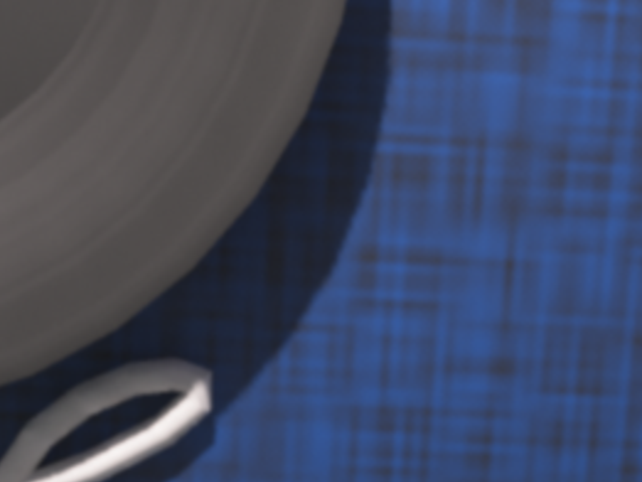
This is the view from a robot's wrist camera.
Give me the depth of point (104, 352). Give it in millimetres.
235 millimetres.
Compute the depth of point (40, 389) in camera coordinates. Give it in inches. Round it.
Around 9 inches.
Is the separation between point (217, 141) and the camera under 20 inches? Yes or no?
Yes.
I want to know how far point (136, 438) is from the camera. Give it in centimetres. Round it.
Approximately 23 centimetres.
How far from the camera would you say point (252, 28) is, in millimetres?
Somewhere near 211 millimetres.
